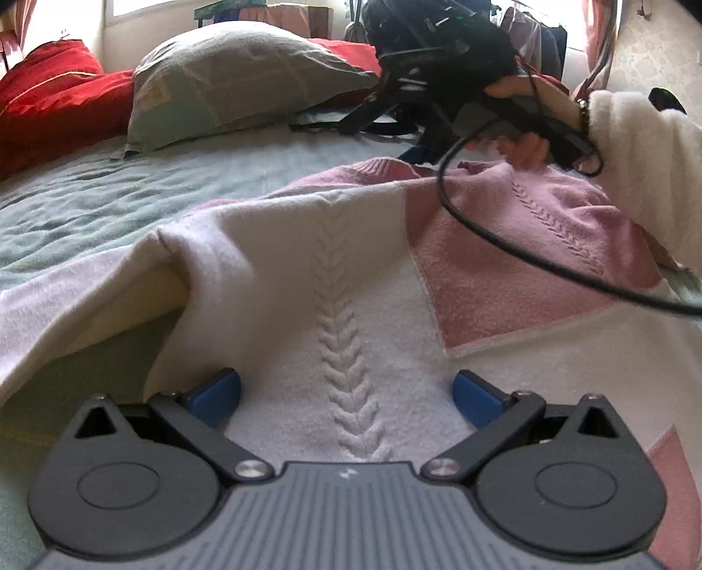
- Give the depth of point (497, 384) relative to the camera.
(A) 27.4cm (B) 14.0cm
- (B)
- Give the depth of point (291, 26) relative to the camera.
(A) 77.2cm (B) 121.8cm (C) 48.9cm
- (B)
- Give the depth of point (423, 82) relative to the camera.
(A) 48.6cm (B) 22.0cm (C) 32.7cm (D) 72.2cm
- (B)
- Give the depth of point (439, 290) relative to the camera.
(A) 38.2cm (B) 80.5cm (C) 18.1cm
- (C)
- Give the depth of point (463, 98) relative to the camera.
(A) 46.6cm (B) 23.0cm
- (B)
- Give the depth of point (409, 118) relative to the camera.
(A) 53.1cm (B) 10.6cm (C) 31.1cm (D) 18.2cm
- (A)
